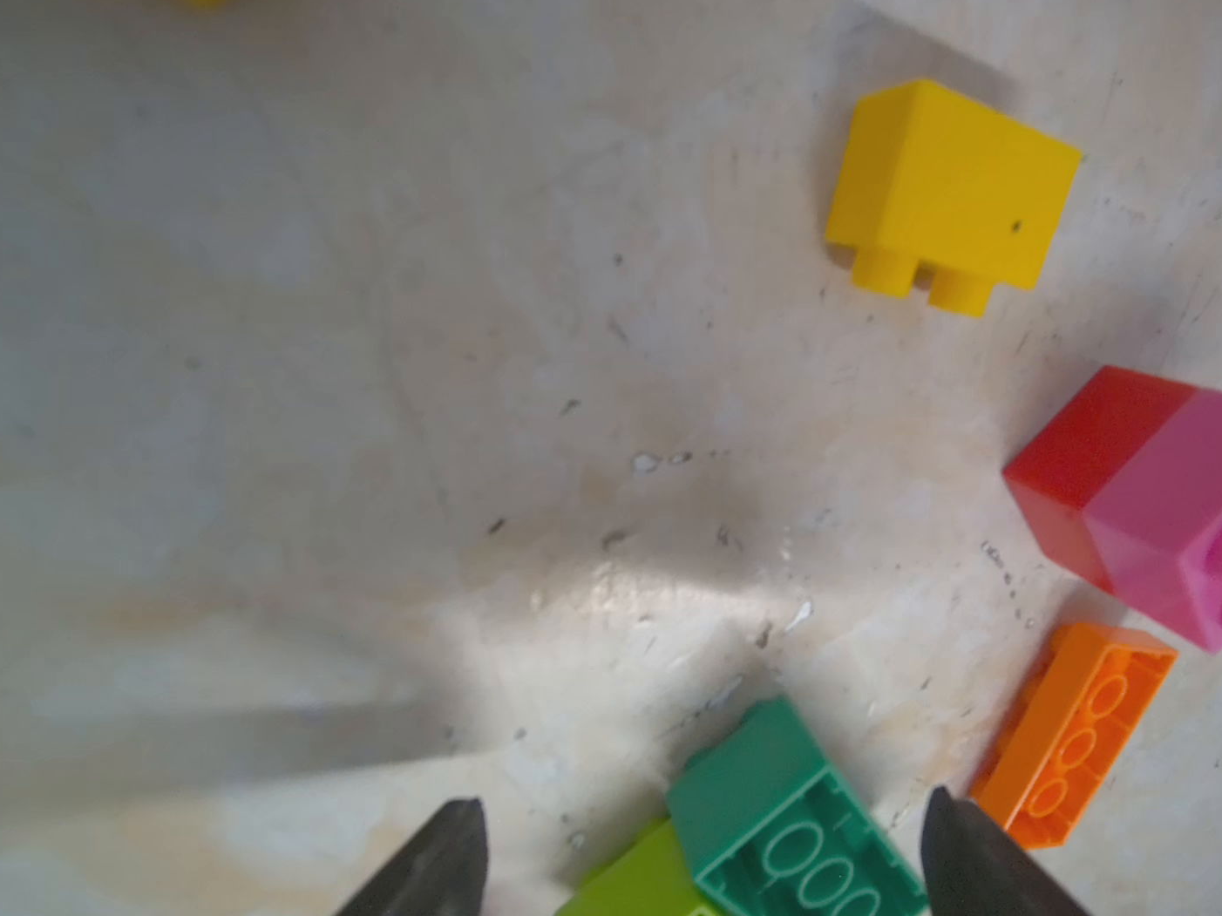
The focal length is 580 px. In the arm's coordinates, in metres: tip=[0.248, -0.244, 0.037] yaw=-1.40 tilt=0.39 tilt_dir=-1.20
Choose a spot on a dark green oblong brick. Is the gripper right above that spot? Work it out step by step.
Dark green oblong brick: pixel (788, 831)
Going straight down, the gripper lands at: (649, 719)
Gap right in the picture ≈ 0.020 m
Gap up in the picture ≈ -0.014 m
Picture right, in the arm's axes = (cos(yaw), sin(yaw)) = (cos(-1.40), sin(-1.40)) = (0.170, -0.985)
Picture up, in the arm's axes = (-sin(yaw), cos(yaw)) = (0.985, 0.170)
Move = gap right × picture right + gap up × picture up = 0.020 × (0.170, -0.985) + (-0.014) × (0.985, 0.170) = (-0.010, -0.022) m
Goal = tip + move = (0.248, -0.244) + (-0.010, -0.022) = (0.238, -0.266) m
Distance to move = √((-0.010)² + (-0.022)²) = 0.024 m
Lined up (within 0.02 m)? 0.024 ≥ 0.02, so no
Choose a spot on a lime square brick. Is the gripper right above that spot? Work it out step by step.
Lime square brick: pixel (642, 912)
Going straight down, the gripper lands at: (649, 719)
Gap right in the picture ≈ -0.007 m
Gap up in the picture ≈ -0.032 m
Picture right, in the arm's axes = (cos(yaw), sin(yaw)) = (cos(-1.40), sin(-1.40)) = (0.170, -0.985)
Picture up, in the arm's axes = (-sin(yaw), cos(yaw)) = (0.985, 0.170)
Move = gap right × picture right + gap up × picture up = -0.007 × (0.170, -0.985) + (-0.032) × (0.985, 0.170) = (-0.033, 0.001) m
Goal = tip + move = (0.248, -0.244) + (-0.033, 0.001) = (0.215, -0.243) m
Distance to move = √((-0.033)² + 0.001²) = 0.033 m
Lined up (within 0.02 m)? 0.033 ≥ 0.02, so no
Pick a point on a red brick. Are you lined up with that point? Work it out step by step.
Red brick: pixel (1074, 449)
Going straight down, the gripper lands at: (649, 719)
Gap right in the picture ≈ 0.087 m
Gap up in the picture ≈ 0.045 m
Picture right, in the arm's axes = (cos(yaw), sin(yaw)) = (cos(-1.40), sin(-1.40)) = (0.170, -0.985)
Picture up, in the arm's axes = (-sin(yaw), cos(yaw)) = (0.985, 0.170)
Move = gap right × picture right + gap up × picture up = 0.087 × (0.170, -0.985) + 0.045 × (0.985, 0.170) = (0.059, -0.078) m
Goal = tip + move = (0.248, -0.244) + (0.059, -0.078) = (0.307, -0.322) m
Distance to move = √(0.059² + (-0.078)²) = 0.098 m
Lined up (within 0.02 m)? 0.098 ≥ 0.02, so no
